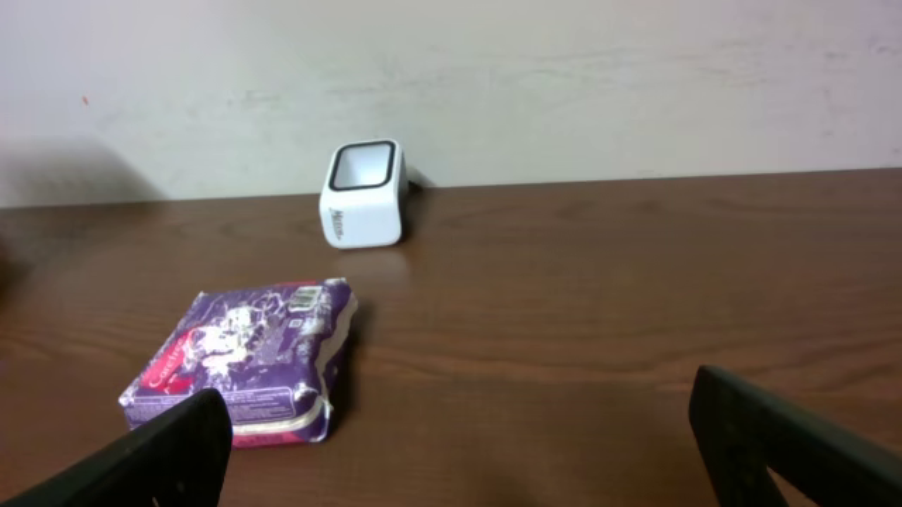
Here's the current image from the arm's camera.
The white barcode scanner at <364, 189>, relative to the gripper: left side or right side? Tell me briefly. -> I'd say left.
Work out how far the gripper fingertips are from the purple pack at <255, 344>. Tell me briefly. -> Close to 0.242 m.
How much farther forward along the gripper's axis is the white barcode scanner at <364, 189> than the fingertips? Tell me briefly. -> 0.406 m.
